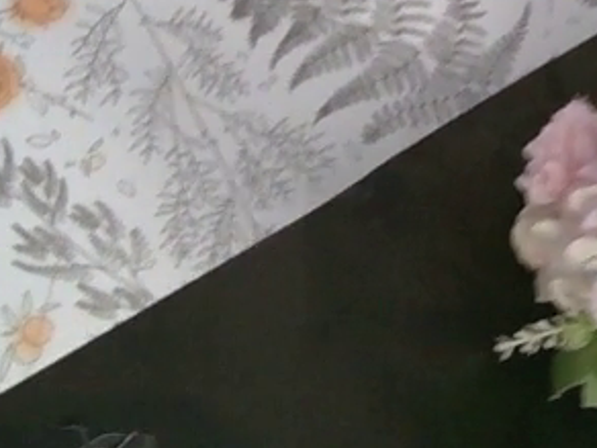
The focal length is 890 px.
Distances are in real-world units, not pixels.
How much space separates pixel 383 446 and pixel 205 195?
12.1 centimetres

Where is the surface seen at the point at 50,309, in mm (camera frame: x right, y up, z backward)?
(-89, -31, -362)

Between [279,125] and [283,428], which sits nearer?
[283,428]

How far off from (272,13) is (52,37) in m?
0.089

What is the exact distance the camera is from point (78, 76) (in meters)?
0.384

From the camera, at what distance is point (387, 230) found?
1.188 feet

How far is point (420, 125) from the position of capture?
0.373 metres

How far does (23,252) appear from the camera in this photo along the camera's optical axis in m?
0.367

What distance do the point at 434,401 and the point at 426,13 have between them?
167 mm

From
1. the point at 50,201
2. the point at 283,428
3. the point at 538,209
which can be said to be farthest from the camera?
the point at 50,201

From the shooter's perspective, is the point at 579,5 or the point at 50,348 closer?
the point at 50,348

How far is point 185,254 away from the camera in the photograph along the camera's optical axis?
0.364m

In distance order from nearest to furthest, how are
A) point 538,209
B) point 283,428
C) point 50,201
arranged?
point 538,209, point 283,428, point 50,201

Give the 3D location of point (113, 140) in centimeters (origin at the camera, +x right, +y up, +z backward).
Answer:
(-7.1, 3.4, -37.7)

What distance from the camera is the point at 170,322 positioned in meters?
0.358

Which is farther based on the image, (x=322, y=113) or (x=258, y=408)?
(x=322, y=113)

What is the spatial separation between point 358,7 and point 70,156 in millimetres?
133

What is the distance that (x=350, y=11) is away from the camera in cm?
38.8

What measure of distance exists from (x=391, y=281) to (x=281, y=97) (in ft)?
0.297

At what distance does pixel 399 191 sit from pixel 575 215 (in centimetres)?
9.2

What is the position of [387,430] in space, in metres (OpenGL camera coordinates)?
(0.035, -0.078, -0.343)

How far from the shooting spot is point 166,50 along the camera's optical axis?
38.6 cm

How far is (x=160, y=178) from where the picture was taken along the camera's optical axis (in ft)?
1.220
